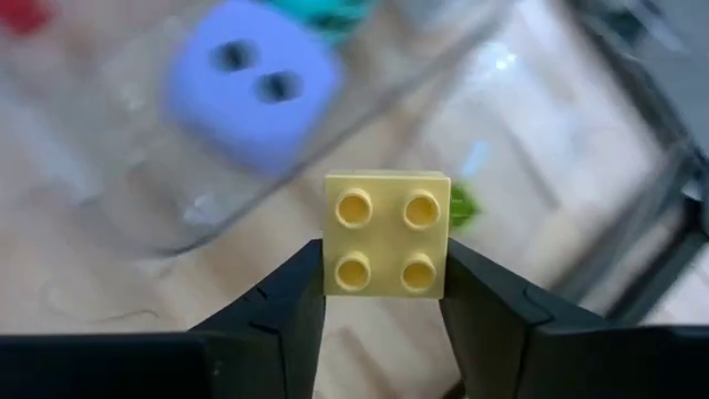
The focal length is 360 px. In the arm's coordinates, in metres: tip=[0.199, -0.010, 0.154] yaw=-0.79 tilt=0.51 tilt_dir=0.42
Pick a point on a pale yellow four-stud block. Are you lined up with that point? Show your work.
Pale yellow four-stud block: pixel (387, 234)
Going straight down, the gripper lands at: (388, 259)
Gap right in the image ≈ -0.006 m
Gap up in the image ≈ 0.007 m
Image right, in the arm's axes = (cos(yaw), sin(yaw)) = (cos(-0.79), sin(-0.79)) = (0.704, -0.710)
Image up, in the arm's axes = (-sin(yaw), cos(yaw)) = (0.710, 0.704)
Move = gap right × image right + gap up × image up = -0.006 × (0.704, -0.710) + 0.007 × (0.710, 0.704) = (0.001, 0.009) m
Target = tip + move = (0.199, -0.010) + (0.001, 0.009) = (0.200, -0.001) m
Length of the move = √(0.001² + 0.009²) = 0.009 m
Lined up (within 0.02 m)? 0.009 < 0.02, so yes
